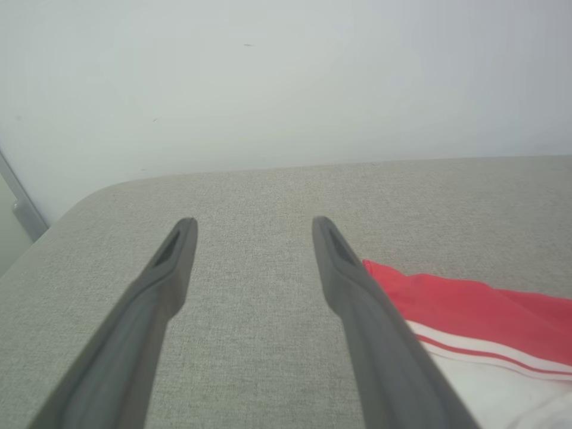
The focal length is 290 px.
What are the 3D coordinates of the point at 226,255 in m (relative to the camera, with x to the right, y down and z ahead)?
(-0.061, 0.041, 0.296)

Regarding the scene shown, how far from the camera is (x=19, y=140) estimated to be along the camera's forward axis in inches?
24.47

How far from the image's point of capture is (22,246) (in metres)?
0.703

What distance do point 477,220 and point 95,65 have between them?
67.1cm

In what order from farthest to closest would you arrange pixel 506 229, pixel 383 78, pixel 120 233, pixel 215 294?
pixel 383 78
pixel 120 233
pixel 506 229
pixel 215 294

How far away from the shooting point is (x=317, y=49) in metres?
0.499

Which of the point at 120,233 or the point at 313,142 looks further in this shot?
the point at 313,142

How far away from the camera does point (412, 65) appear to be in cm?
51.3

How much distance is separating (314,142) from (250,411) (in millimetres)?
503

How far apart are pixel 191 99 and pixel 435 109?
1.544 ft

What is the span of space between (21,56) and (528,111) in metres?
0.986

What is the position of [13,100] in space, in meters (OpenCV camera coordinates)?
(-0.588, -0.247, 0.562)

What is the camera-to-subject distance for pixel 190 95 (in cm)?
55.1

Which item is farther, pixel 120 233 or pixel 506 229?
pixel 120 233

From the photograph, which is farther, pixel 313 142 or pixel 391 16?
pixel 313 142

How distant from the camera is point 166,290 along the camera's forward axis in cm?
7.7

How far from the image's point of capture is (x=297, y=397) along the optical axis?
0.626 ft

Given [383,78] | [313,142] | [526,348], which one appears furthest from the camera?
[313,142]

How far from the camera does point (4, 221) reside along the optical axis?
2.154 feet

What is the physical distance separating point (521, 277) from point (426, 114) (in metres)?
0.403

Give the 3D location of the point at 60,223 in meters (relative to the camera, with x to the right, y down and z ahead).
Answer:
(-0.329, 0.014, 0.399)

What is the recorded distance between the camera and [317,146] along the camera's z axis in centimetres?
60.4

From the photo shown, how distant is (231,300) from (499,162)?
416mm
